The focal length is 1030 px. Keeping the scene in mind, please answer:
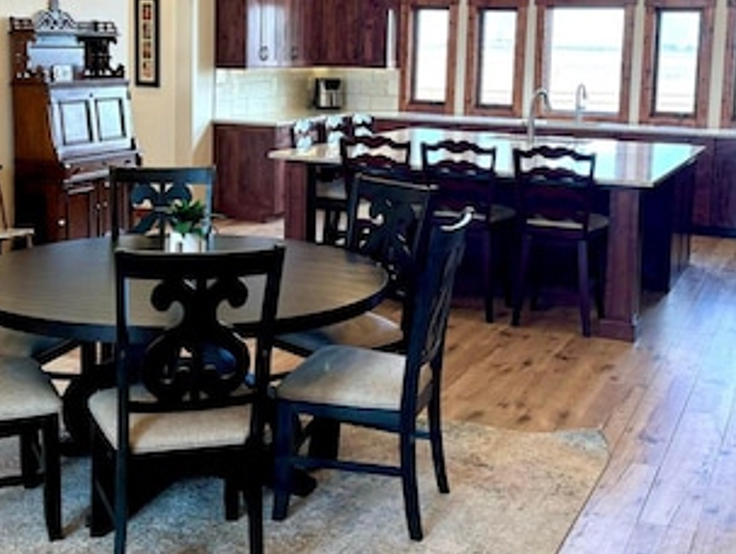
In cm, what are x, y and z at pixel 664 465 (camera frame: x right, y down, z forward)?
(111, 69, 398)

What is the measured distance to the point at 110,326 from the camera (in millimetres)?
2911

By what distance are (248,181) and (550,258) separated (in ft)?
10.8

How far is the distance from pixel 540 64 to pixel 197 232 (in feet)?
20.6

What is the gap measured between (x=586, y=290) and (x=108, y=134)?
11.1ft

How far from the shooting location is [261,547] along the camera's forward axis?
302cm

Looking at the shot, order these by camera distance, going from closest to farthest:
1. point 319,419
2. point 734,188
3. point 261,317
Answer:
1. point 261,317
2. point 319,419
3. point 734,188

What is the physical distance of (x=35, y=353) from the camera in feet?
11.8

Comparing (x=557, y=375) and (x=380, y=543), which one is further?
(x=557, y=375)

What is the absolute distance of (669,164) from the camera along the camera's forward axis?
6132 millimetres

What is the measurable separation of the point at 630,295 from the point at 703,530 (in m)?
2.25

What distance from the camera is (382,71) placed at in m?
9.82

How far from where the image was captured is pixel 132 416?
2.98 meters

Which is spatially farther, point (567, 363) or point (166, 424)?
point (567, 363)

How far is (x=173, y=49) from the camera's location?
8304 mm

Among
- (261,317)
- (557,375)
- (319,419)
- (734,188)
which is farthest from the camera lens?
(734,188)

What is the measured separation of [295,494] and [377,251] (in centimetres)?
95

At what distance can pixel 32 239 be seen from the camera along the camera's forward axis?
6352 millimetres

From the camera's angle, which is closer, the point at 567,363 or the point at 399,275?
the point at 399,275

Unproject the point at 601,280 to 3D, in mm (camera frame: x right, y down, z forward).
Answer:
(1343, 11, 5979)

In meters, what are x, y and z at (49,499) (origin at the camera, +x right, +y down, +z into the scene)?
(-0.98, 0.68, 3.25)

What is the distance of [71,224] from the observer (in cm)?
654

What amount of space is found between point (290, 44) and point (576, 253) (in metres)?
4.25
